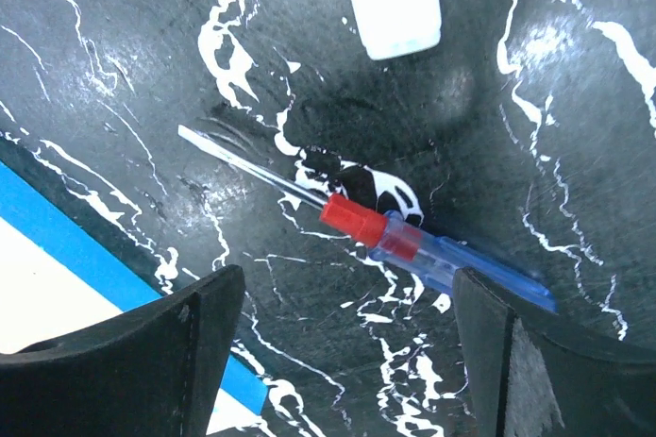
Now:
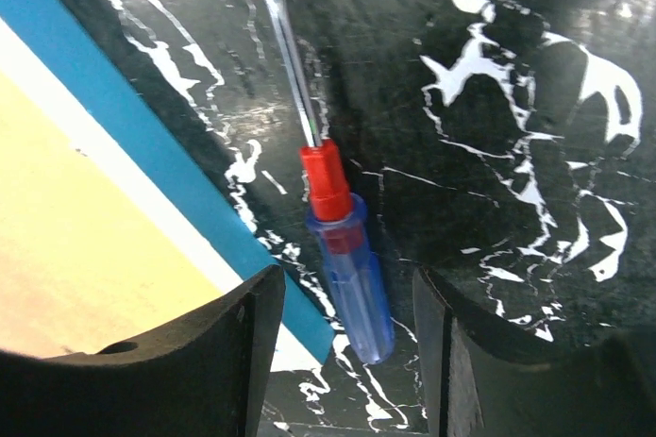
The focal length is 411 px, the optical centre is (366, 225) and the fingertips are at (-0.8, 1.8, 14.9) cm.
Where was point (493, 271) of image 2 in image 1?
[368, 317]
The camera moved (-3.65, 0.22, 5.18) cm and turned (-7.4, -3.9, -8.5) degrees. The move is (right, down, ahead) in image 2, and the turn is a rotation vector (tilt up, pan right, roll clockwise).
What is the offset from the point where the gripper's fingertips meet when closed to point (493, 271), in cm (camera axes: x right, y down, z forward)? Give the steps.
In image 1: (368, 317)
Lens distortion: small
With the camera's turn undone = (368, 317) rotated by (7.4, 3.9, 8.5) degrees = (386, 264)
Parallax in x = 386 − 493 = -107 px
Pixels from centre = 386 − 366 = 20 px
Depth = (focal length × move right − pixels from centre × move ahead) / parallax = (411 × (-3.65) − 20 × 5.18) / (-107) = (-1500.15 − 103.6) / (-107) = -1603.75 / (-107) = 15.0 cm
Right of the camera = (x − centre x) × depth / focal length = (493 − 366) × 15.0 / 411 = 4.6 cm
Down from the camera = (y − centre y) × depth / focal length = (271 − 225) × 15.0 / 411 = 1.7 cm
Offset = (right, down, depth) − fingertips = (4.6, 1.7, 15.0) − (-0.8, 1.8, 14.9) = (5.4, -0.1, 0.1) cm
Between the fingers? no
